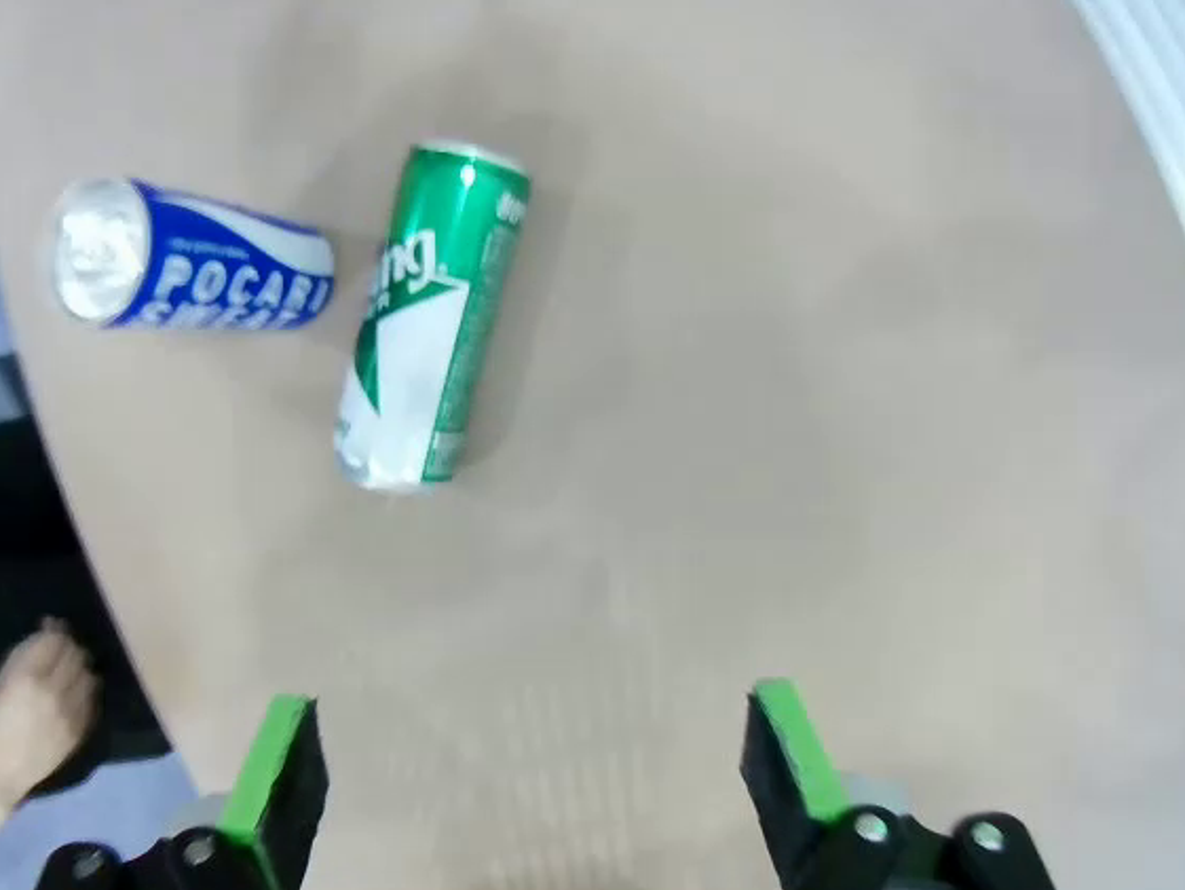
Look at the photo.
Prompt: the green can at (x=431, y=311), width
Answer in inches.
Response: roughly 1.9 inches

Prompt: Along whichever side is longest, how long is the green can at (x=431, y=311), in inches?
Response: roughly 5.3 inches

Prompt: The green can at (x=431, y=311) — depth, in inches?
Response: roughly 10.9 inches

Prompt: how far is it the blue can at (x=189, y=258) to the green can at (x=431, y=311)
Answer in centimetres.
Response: roughly 9.1 centimetres

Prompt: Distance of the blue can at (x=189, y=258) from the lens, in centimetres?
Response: roughly 23.2 centimetres

